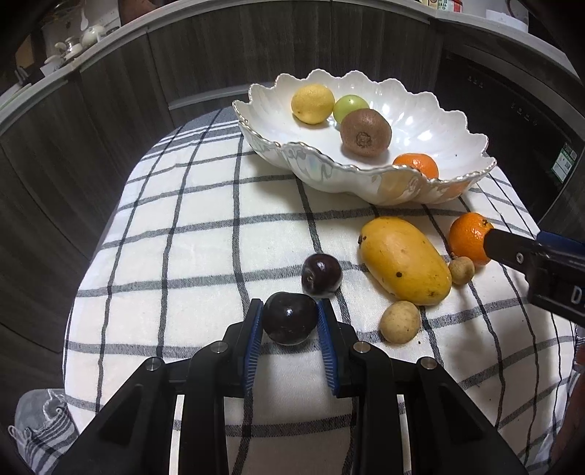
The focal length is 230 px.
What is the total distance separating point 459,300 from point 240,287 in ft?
0.546

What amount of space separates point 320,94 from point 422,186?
0.615 feet

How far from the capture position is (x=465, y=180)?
0.114m

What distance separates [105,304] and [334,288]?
188 millimetres

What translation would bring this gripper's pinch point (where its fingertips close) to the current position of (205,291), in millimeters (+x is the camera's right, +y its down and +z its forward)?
(-60, -4, 19)

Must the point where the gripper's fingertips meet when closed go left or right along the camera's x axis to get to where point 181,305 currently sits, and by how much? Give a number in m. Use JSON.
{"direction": "left", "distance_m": 0.077}

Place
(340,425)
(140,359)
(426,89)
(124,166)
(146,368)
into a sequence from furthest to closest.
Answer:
(124,166), (426,89), (140,359), (340,425), (146,368)

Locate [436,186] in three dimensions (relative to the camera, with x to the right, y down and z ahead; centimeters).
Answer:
(10.0, -4.3, 12.6)

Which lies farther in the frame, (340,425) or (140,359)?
(140,359)

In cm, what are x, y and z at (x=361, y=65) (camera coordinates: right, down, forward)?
(24.0, -62.0, 54.3)

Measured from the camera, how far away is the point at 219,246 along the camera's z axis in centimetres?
17.1

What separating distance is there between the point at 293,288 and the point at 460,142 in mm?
264

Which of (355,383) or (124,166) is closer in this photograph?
(355,383)

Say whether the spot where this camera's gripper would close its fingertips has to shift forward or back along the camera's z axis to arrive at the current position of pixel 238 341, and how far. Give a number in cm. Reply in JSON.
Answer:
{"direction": "back", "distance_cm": 4.9}

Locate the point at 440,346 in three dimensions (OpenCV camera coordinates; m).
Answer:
(0.102, 0.067, 0.116)

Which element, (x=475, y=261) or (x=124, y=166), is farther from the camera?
(x=124, y=166)

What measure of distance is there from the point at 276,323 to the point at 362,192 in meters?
0.104

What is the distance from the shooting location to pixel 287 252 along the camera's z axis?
167 mm

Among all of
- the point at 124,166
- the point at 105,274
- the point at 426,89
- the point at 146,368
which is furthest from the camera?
the point at 124,166

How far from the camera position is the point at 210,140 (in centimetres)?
27.5

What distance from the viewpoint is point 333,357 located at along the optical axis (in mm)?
75

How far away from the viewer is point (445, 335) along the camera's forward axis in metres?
0.121

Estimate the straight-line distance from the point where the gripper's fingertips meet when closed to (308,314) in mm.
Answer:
25

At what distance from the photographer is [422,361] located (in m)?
0.063

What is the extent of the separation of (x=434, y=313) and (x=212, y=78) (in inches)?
33.05

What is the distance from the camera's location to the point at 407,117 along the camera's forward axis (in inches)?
10.06

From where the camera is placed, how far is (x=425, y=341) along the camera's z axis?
4.75 inches
